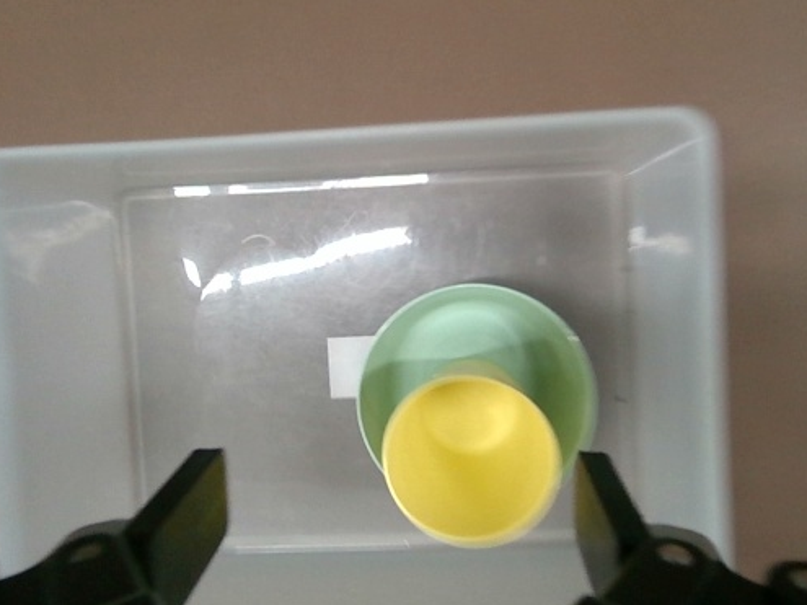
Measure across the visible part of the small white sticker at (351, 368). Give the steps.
Physical size: about 3.5 cm
Edge pixels: (351, 336), (351, 397)
Apparent size = 397 - 336 = 61 px
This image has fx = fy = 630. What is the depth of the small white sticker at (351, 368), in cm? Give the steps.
Distance = focal length * physical size / apparent size = 630 * 3.5 / 61 = 36.1 cm
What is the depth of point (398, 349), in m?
0.344
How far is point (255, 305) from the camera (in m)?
0.361
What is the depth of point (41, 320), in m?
0.311
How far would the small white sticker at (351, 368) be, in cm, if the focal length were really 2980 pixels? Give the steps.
Distance = focal length * physical size / apparent size = 2980 * 3.5 / 61 = 171.0 cm
